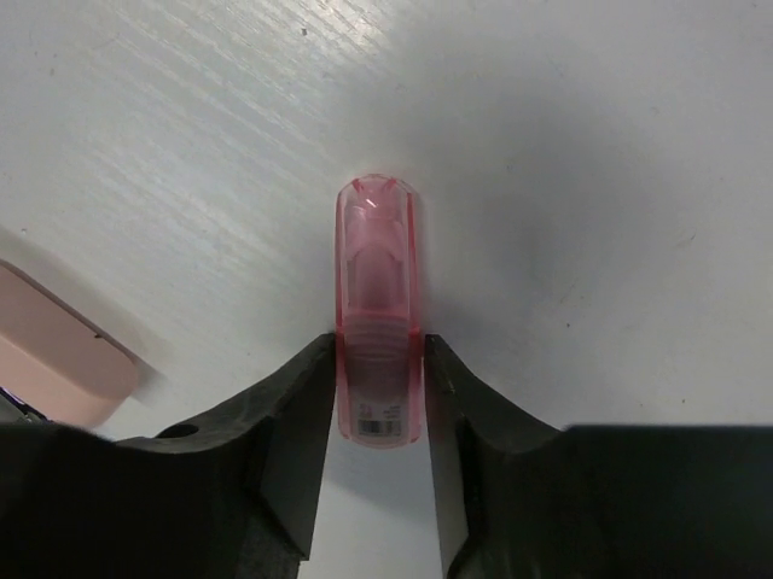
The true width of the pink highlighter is 2.4 cm.
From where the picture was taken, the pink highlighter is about 13.9 cm away.
